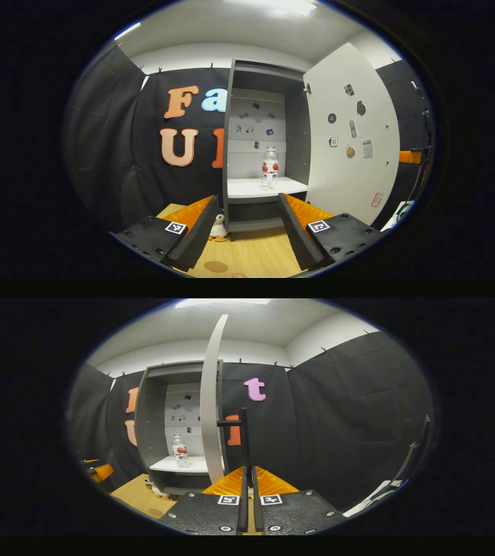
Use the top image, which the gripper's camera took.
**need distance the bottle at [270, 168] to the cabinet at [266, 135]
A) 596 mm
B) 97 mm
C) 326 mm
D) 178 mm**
C

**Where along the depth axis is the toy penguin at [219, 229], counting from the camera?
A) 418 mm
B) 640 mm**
A

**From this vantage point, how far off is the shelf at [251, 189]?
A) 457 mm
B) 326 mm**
A

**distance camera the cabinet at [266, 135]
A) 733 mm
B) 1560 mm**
A

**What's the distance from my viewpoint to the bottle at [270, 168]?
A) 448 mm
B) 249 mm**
A

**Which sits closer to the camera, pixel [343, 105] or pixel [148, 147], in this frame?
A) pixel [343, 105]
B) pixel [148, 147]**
A

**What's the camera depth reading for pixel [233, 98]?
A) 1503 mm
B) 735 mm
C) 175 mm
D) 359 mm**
B

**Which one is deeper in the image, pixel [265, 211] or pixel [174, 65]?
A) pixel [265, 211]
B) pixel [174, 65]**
B

